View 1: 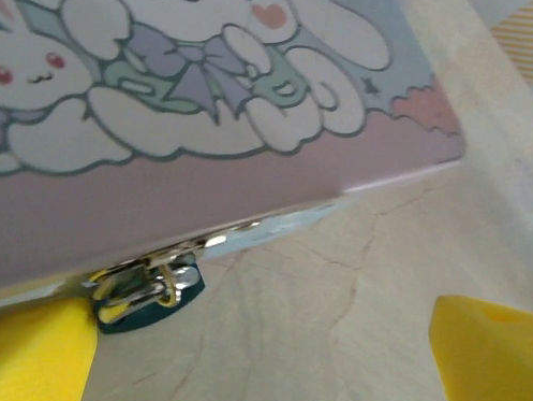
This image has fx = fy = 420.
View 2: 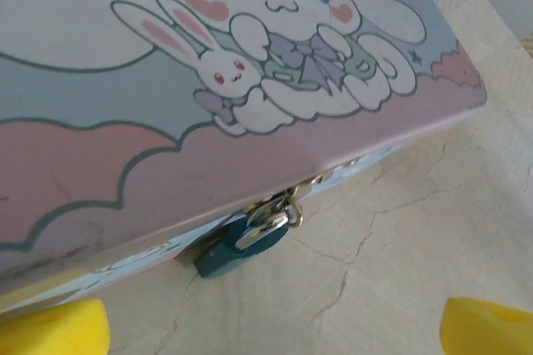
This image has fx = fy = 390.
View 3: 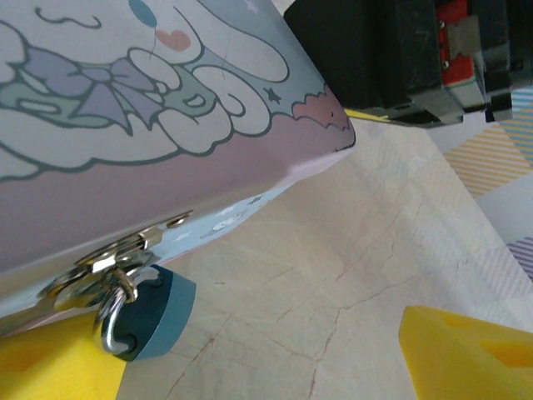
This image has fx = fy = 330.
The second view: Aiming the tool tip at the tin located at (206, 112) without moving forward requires 13 mm to the left and 50 mm up.
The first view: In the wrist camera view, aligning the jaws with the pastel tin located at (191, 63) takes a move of 12 mm to the left and 57 mm up.
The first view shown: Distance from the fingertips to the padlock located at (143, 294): 27 mm.
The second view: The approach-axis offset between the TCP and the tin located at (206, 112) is 5 mm.
